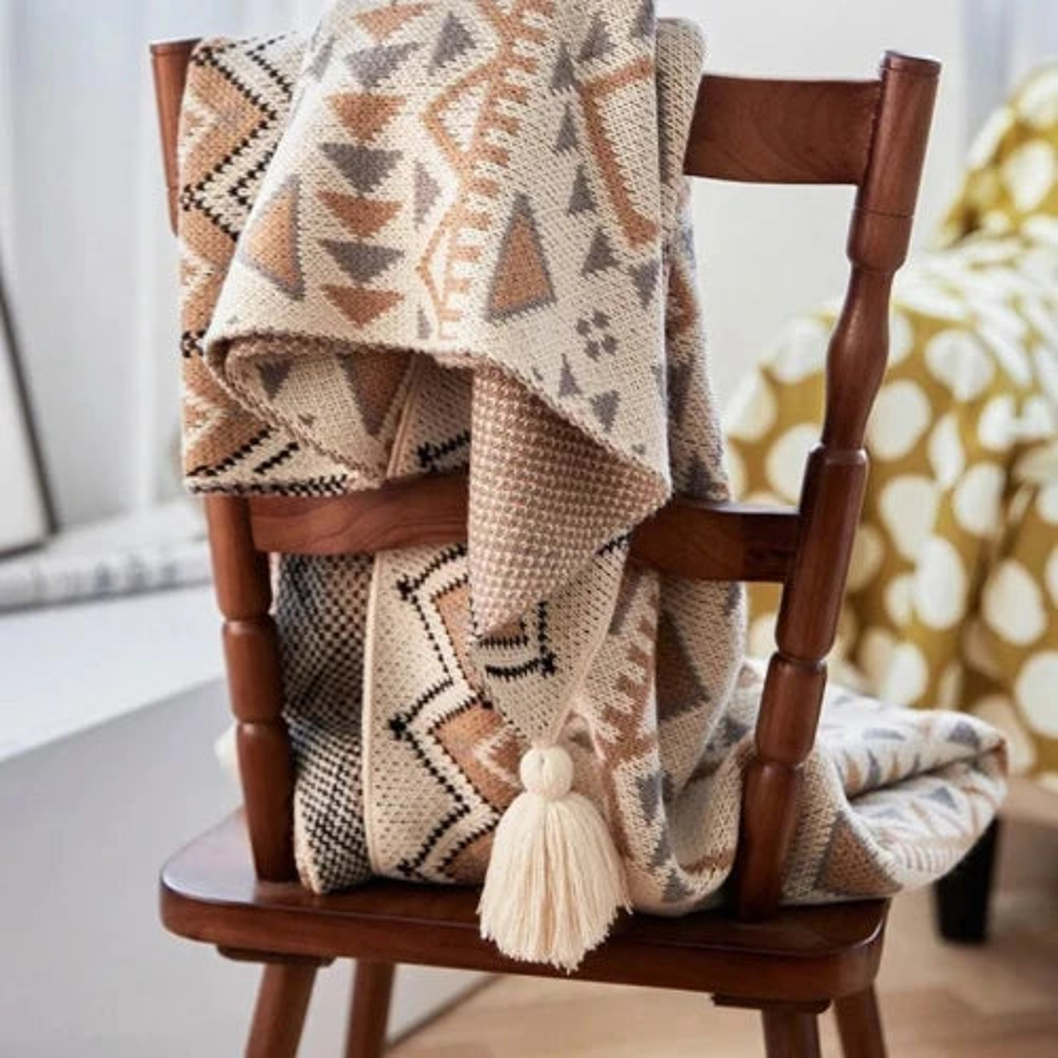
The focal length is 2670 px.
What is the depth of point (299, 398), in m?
1.431
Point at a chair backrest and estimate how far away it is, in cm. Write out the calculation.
Pixel: (686, 530)
Edges: (248, 822), (934, 92)
Size in pixels = sqrt((934 - 248)**2 + (822 - 92)**2) = 1002 px
Real size ~ 55.8 cm
Distance from the camera = focal length * real size / size in pixels = 2670 * 55.8 / 1002 = 148.7 cm
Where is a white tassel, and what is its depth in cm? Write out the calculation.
Pixel: (551, 870)
Edges: (551, 963), (553, 745)
Size in pixels = sqrt((553 - 551)**2 + (963 - 745)**2) = 218 px
Real size ~ 12.2 cm
Distance from the camera = focal length * real size / size in pixels = 2670 * 12.2 / 218 = 149.4 cm
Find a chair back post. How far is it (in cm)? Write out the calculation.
Pixel: (832, 485)
Edges: (750, 917), (915, 60)
Size in pixels = sqrt((915 - 750)**2 + (917 - 60)**2) = 873 px
Real size ~ 48.3 cm
Distance from the camera = focal length * real size / size in pixels = 2670 * 48.3 / 873 = 147.7 cm
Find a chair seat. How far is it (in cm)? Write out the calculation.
Pixel: (453, 934)
Edges: (161, 896), (872, 965)
Size in pixels = sqrt((872 - 161)**2 + (965 - 896)**2) = 714 px
Real size ~ 41.7 cm
Distance from the camera = focal length * real size / size in pixels = 2670 * 41.7 / 714 = 155.9 cm
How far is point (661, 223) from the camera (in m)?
1.416
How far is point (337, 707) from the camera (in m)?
1.580
